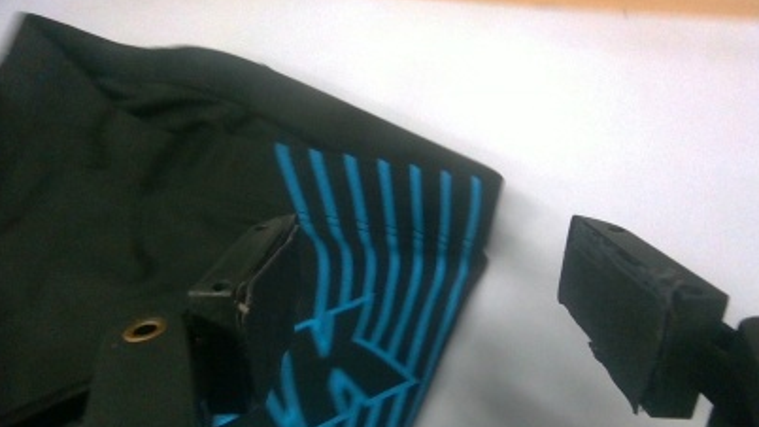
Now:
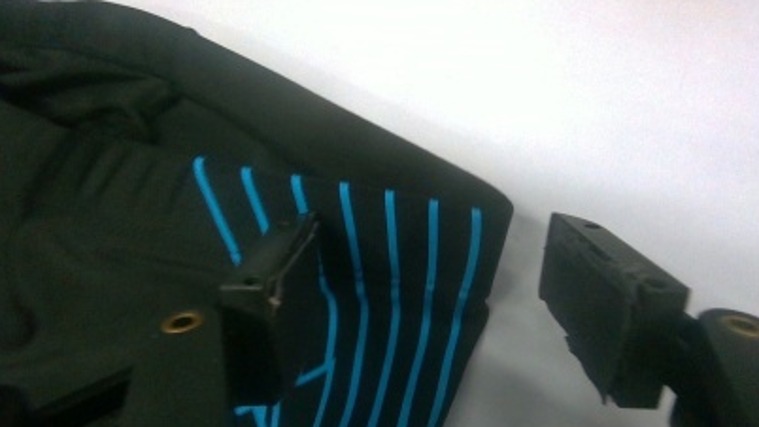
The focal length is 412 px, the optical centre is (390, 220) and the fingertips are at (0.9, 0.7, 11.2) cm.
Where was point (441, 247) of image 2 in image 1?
[452, 208]
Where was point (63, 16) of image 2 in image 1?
[166, 59]
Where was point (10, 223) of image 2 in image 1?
[134, 197]
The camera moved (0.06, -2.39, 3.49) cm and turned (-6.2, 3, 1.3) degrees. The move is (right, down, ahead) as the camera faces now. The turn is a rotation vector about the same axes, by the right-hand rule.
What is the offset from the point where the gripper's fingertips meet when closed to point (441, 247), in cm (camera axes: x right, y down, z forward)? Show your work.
In image 1: (452, 208)
Lens distortion: small
With the camera's turn undone = (452, 208) rotated by (6.2, -3, -1.3) degrees = (430, 162)
Parallax in y = 162 - 247 = -85 px
Pixels from centre = 162 - 220 = -58 px
Depth = (focal length * move down - pixels from centre * move ahead) / parallax = (412 * (-2.39) - (-58) * 3.49) / (-85) = (-984.68 - (-202.42)) / (-85) = -782.26 / (-85) = 9.2 cm
Right of the camera = (x - centre x) * depth / focal length = (441 - 390) * 9.2 / 412 = 1.1 cm
Down from the camera = (y - centre y) * depth / focal length = (247 - 220) * 9.2 / 412 = 0.6 cm
Offset = (right, down, depth) - fingertips = (1.1, 0.6, 9.2) - (0.9, 0.7, 11.2) = (0.2, -0.1, -2.0) cm
Between the fingers? yes
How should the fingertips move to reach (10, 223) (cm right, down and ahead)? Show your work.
In image 1: (134, 197)
Lens distortion: small
With the camera's turn undone = (134, 197) rotated by (6.2, -3, -1.3) degrees = (99, 157)
Parallax in x = 99 - 10 = 89 px
Pixels from centre = 99 - 390 = -291 px
Depth = (focal length * move right - pixels from centre * move ahead) / parallax = (412 * 0.06 - (-291) * 3.49) / 89 = (24.72 - (-1015.59)) / 89 = 1040.31 / 89 = 11.7 cm
Right of the camera = (x - centre x) * depth / focal length = (10 - 390) * 11.7 / 412 = -10.8 cm
Down from the camera = (y - centre y) * depth / focal length = (223 - 220) * 11.7 / 412 = 0.1 cm
Offset = (right, down, depth) - fingertips = (-10.8, 0.1, 11.7) - (0.9, 0.7, 11.2) = (-11.7, -0.6, 0.5) cm
Between the fingers? no
